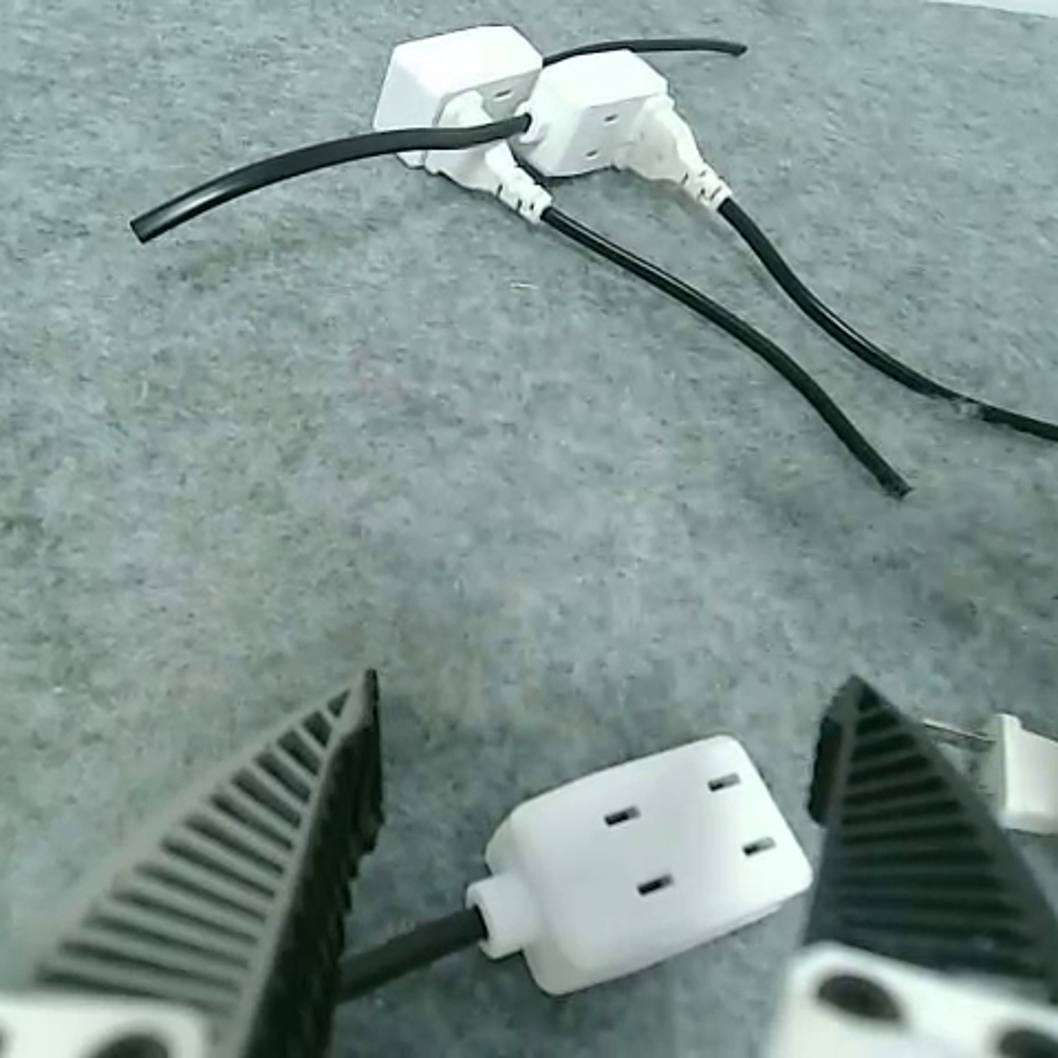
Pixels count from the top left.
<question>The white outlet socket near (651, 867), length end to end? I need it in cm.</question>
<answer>~5.6 centimeters</answer>
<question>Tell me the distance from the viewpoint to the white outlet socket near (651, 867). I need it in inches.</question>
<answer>~6.5 inches</answer>
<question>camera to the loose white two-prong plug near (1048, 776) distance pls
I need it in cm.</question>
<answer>~21.0 centimeters</answer>
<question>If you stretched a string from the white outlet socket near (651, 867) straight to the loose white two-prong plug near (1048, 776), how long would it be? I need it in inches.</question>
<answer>~4.0 inches</answer>
